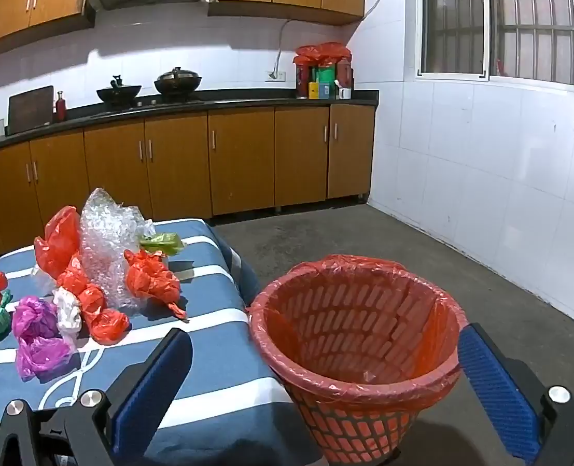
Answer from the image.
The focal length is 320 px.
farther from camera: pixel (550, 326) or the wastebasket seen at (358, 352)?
The more distant is pixel (550, 326).
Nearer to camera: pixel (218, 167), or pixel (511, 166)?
Pixel (511, 166) is closer to the camera.
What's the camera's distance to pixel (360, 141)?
Pixel (360, 141) sits about 2.144 m away.
